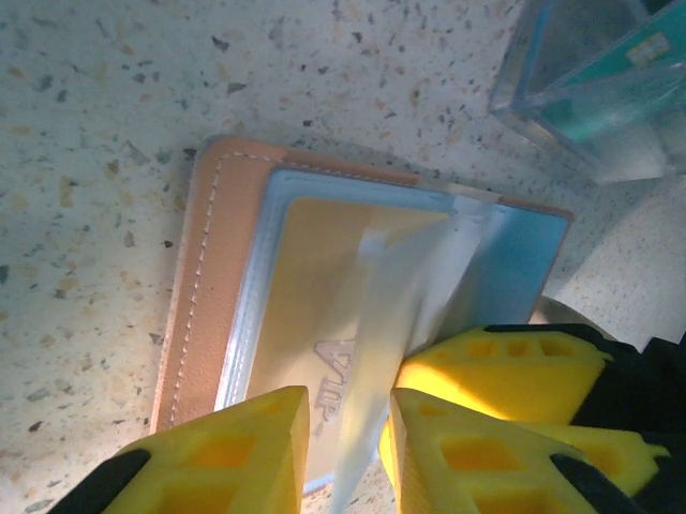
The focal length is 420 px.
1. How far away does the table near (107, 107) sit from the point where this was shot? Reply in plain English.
The table near (107, 107) appears at a camera distance of 0.067 metres.
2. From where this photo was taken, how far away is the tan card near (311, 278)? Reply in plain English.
The tan card near (311, 278) lies at roughly 0.097 metres from the camera.
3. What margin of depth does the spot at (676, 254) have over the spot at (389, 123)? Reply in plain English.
The offset in depth of the spot at (676, 254) relative to the spot at (389, 123) is 0.242 metres.
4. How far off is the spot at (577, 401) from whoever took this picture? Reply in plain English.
From the lens, the spot at (577, 401) is about 0.128 metres away.
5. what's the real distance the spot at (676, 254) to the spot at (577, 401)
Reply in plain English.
The vector from the spot at (676, 254) to the spot at (577, 401) has a length of 0.304 metres.
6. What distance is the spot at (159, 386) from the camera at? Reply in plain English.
The spot at (159, 386) has a depth from the camera of 0.091 metres.
